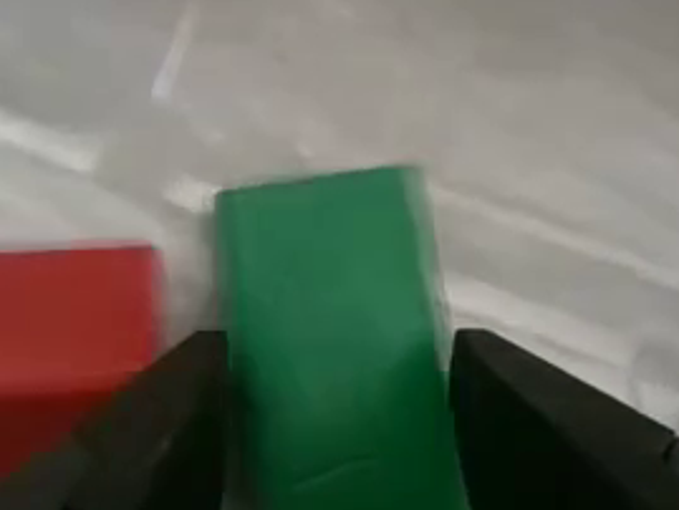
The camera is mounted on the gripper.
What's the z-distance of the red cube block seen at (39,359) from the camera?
9.6 cm
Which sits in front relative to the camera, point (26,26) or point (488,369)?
point (488,369)
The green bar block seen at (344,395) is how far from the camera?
10.6 cm
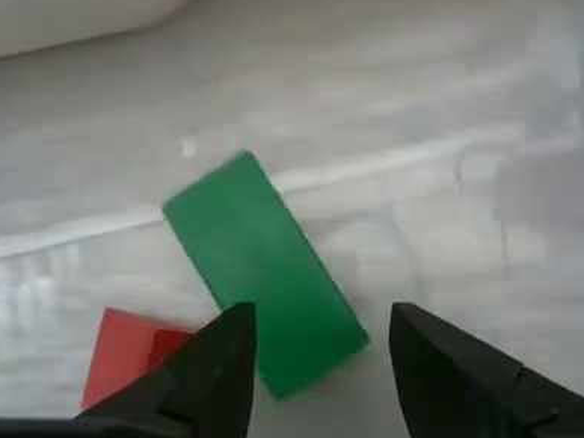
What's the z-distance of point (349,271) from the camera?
14.0 cm
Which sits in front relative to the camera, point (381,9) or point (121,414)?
point (121,414)
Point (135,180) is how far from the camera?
14.5 cm
